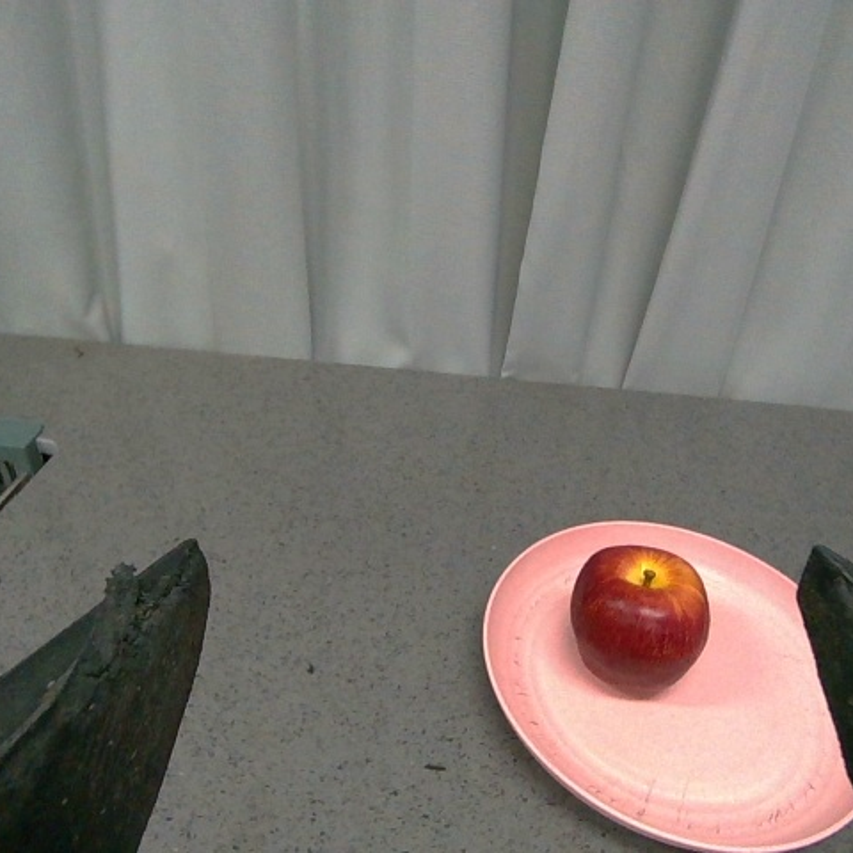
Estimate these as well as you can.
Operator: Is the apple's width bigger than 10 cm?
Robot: no
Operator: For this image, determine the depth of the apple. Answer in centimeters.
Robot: 38.2 cm
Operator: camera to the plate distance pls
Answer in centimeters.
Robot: 38.2 cm
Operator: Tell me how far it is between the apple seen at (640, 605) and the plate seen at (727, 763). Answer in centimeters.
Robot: 9.9 cm
